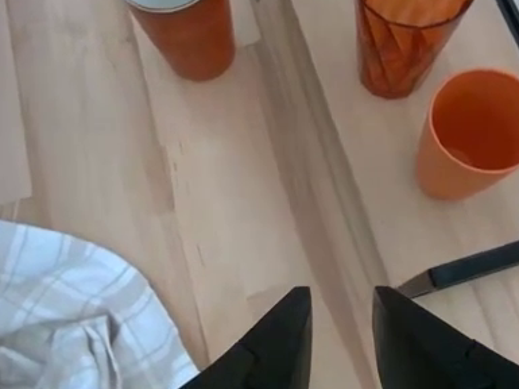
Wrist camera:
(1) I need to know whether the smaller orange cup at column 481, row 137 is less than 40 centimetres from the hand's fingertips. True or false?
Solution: True.
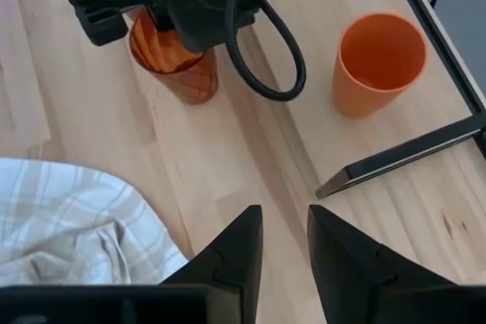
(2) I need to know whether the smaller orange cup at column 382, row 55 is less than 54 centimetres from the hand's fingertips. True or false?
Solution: True.
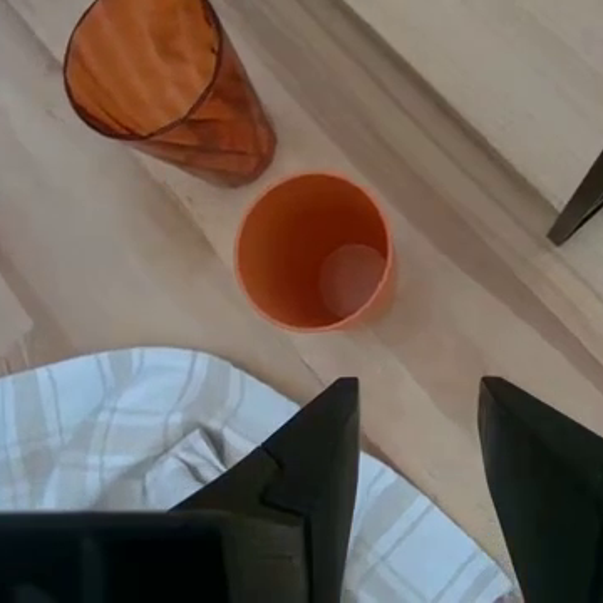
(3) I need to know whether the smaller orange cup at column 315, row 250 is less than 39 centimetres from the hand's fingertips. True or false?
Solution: True.
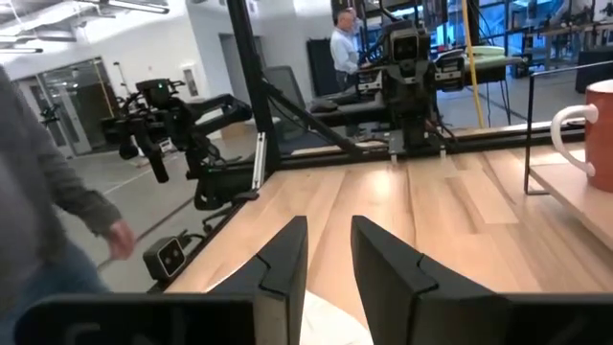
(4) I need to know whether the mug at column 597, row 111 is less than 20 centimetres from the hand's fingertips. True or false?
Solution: False.
